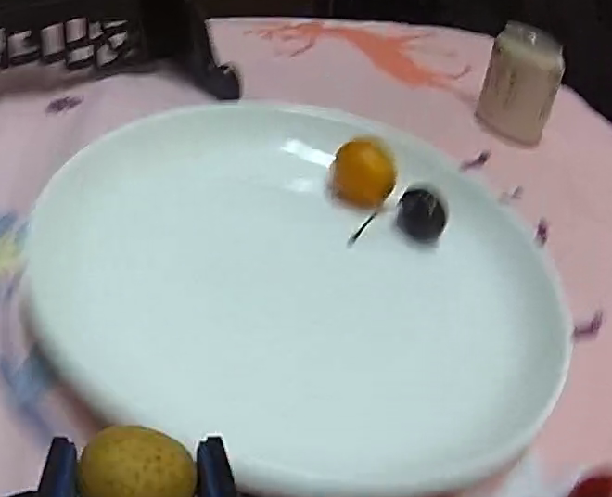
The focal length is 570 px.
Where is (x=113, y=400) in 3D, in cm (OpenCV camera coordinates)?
(-6.0, 4.8, 16.8)

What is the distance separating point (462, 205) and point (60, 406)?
244 mm

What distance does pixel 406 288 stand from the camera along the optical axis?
0.948 ft

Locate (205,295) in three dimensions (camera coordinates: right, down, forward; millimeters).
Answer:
(-46, 21, 256)

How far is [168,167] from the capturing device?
310mm

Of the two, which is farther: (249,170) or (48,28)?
(48,28)

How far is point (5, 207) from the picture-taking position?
0.28 meters

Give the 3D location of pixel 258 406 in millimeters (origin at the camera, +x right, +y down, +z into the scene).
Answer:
(-17, 61, 216)

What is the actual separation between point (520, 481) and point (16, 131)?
0.36 meters

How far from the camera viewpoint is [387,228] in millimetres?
322

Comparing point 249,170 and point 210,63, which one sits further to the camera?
point 210,63

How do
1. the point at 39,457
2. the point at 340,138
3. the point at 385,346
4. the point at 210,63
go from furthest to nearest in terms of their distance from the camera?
the point at 210,63 → the point at 340,138 → the point at 385,346 → the point at 39,457

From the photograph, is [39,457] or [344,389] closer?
[39,457]

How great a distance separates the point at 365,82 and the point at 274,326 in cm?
31.4

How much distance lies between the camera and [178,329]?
23.7 centimetres

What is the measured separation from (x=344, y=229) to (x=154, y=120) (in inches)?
4.84

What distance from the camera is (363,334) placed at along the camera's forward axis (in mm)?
260

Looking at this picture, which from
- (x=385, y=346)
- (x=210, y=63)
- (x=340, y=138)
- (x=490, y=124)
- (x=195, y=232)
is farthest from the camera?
(x=490, y=124)

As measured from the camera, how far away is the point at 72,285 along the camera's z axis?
0.22 meters

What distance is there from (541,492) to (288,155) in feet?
0.77

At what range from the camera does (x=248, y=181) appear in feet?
1.07

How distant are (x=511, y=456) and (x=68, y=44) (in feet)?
1.27

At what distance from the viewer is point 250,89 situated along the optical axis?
0.44 meters
